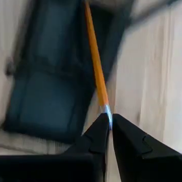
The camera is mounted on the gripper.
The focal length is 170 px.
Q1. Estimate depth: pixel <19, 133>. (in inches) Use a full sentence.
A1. The scene depth at pixel <19, 133> is 9.5 inches.

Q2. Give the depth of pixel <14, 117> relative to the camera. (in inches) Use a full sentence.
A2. Pixel <14, 117> sits 9.4 inches from the camera.

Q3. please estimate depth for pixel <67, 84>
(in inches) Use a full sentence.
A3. The camera sees pixel <67, 84> at a depth of 9.5 inches.

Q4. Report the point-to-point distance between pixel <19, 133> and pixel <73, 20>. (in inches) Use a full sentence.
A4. The estimated distance from pixel <73, 20> to pixel <19, 133> is 7.1 inches.

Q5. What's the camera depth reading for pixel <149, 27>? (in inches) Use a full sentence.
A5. Looking through the camera, pixel <149, 27> is about 9.7 inches away.

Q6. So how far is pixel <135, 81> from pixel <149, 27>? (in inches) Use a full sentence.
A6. Pixel <135, 81> and pixel <149, 27> are 3.3 inches apart.

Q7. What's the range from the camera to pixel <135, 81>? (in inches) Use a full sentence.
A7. The camera sees pixel <135, 81> at a depth of 10.0 inches.

